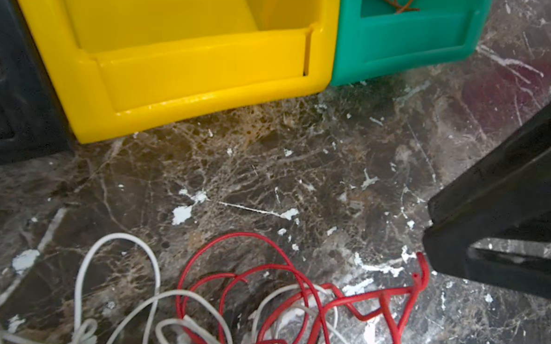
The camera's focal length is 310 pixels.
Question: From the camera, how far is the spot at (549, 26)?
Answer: 32.7 centimeters.

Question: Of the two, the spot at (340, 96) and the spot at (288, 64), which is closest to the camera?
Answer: The spot at (288, 64).

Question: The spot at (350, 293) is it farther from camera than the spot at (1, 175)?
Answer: Yes.

